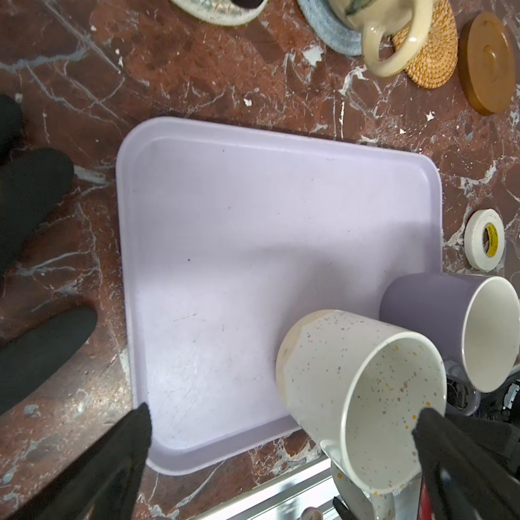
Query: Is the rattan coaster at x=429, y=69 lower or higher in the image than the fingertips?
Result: higher
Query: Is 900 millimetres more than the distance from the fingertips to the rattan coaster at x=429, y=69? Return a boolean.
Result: true
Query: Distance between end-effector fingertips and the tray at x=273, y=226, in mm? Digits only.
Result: 160
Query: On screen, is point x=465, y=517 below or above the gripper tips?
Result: below
